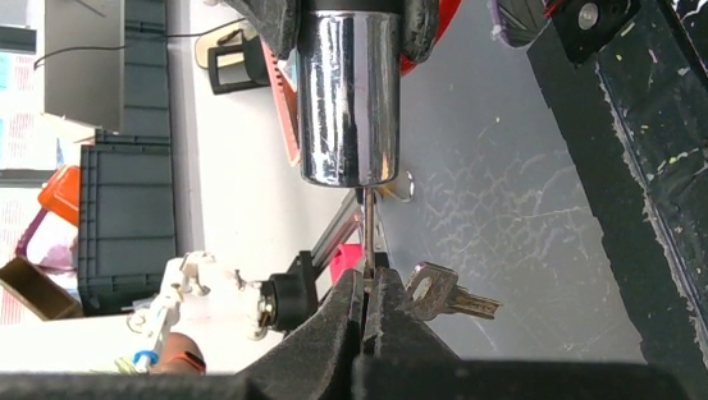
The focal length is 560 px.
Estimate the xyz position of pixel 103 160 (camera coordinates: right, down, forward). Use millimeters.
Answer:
(-989, -156, 2285)

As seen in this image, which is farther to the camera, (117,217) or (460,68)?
(117,217)

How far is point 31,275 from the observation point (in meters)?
2.112

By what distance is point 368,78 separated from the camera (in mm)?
124

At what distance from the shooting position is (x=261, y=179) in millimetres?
2490

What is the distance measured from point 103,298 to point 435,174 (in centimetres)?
181.8

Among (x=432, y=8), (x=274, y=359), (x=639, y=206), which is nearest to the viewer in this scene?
(x=274, y=359)

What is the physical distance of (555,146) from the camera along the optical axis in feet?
1.512

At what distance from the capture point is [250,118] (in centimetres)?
260.8

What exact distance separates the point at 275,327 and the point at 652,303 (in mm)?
778

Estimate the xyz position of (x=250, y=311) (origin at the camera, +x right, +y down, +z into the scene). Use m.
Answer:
(-0.195, 0.213, 1.072)

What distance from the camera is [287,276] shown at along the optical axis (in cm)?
105.2

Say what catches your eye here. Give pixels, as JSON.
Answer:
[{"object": "key", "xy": [369, 233]}]

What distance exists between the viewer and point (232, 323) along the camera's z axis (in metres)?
1.098

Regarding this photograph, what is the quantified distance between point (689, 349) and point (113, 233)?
2.134 metres

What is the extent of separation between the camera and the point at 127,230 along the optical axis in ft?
7.139

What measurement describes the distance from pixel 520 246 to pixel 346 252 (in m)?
0.460

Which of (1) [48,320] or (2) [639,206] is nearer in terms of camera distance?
(2) [639,206]
